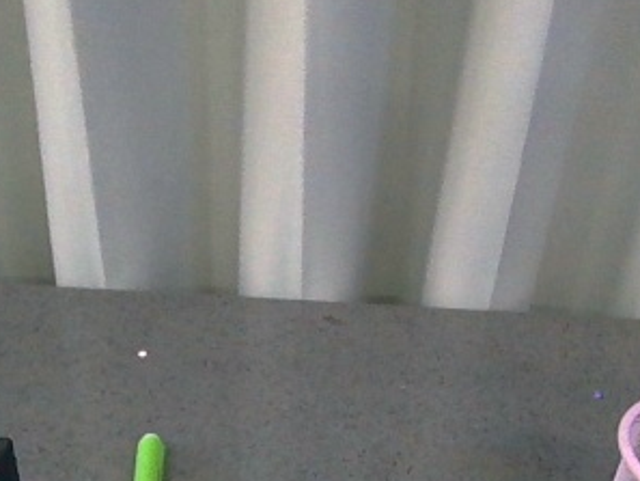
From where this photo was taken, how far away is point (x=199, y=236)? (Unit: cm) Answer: Point (x=199, y=236) sits about 69.7 cm away.
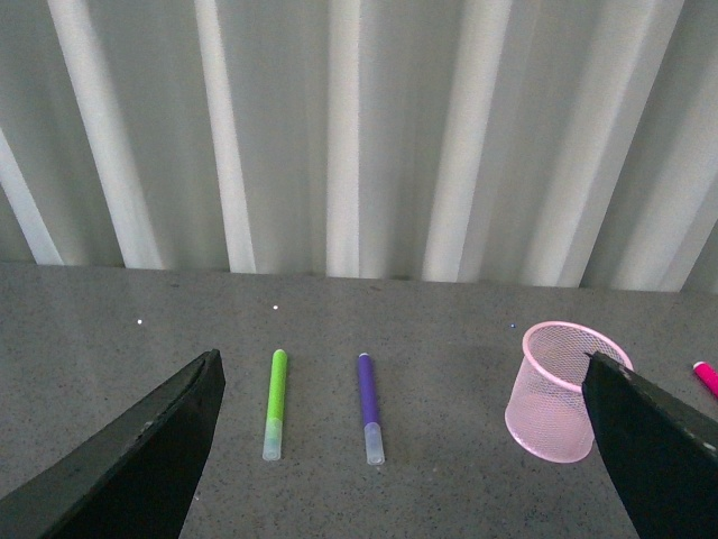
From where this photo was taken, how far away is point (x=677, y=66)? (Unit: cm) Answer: Point (x=677, y=66) sits about 54.0 cm away.
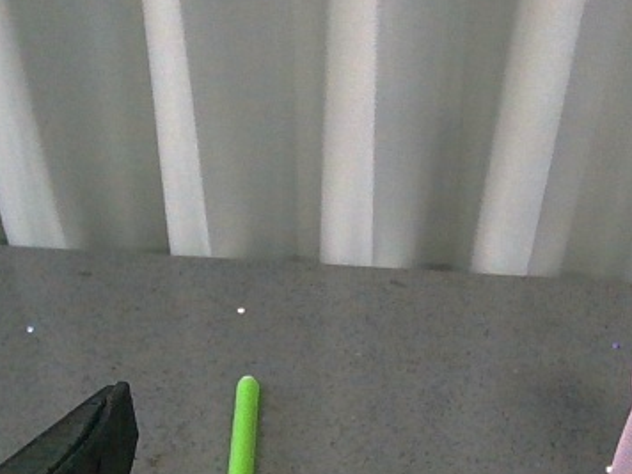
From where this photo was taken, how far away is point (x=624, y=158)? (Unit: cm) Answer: Point (x=624, y=158) sits about 64.0 cm away.
